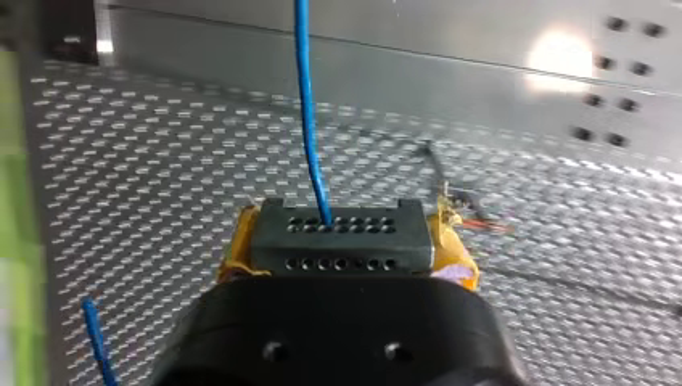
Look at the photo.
Operator: Of the two, the perforated counter located at x=161, y=176 and the black connector located at x=338, y=234, which one is farther back?
Robot: the perforated counter
Operator: The surface at x=430, y=314 to the perforated counter located at x=161, y=176, how far?
Robot: 0.420 m
Operator: Now find how far the surface at x=68, y=224 is from the black connector located at x=338, y=234.
Robot: 0.454 m
